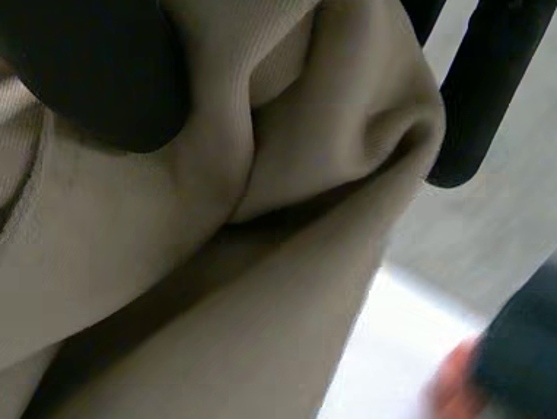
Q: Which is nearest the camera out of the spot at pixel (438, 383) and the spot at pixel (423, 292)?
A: spot at pixel (438, 383)
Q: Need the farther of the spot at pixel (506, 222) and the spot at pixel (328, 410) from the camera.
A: spot at pixel (506, 222)
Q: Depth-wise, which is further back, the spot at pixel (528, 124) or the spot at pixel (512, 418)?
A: spot at pixel (528, 124)
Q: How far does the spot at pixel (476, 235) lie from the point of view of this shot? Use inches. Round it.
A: 25
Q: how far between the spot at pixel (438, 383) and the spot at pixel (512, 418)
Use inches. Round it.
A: 9
